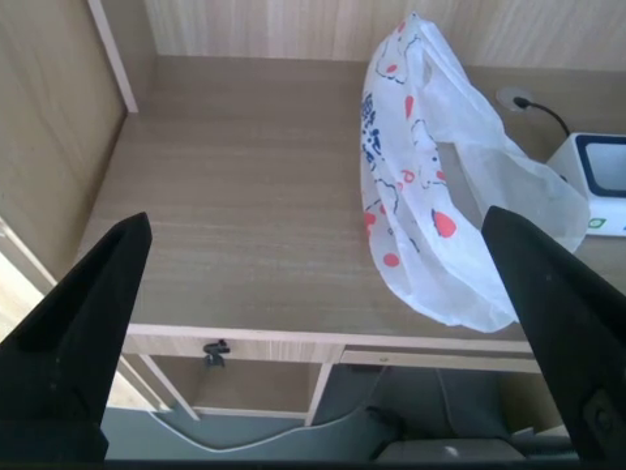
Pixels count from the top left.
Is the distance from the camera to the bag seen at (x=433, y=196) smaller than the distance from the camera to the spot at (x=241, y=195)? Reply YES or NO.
YES

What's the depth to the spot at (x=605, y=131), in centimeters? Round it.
66 centimeters

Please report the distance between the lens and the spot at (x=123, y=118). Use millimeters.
596 millimeters

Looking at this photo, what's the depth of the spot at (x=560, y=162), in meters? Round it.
0.56 meters

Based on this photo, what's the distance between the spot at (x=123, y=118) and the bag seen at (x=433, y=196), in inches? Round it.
17 inches

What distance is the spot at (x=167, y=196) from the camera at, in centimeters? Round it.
52 centimeters

